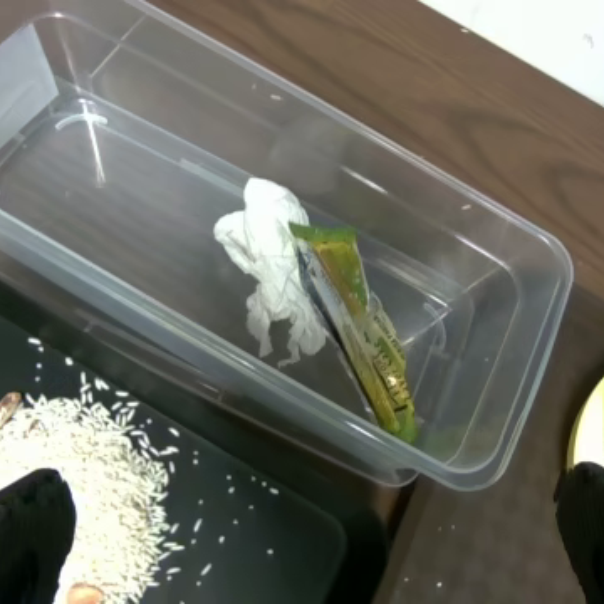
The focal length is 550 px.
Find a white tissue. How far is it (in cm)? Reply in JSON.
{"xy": [252, 234], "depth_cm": 31.1}
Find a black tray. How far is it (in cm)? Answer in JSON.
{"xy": [309, 520], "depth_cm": 29.8}
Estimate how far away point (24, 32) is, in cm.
29.1
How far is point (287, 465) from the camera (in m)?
0.298
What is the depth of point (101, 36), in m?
0.299
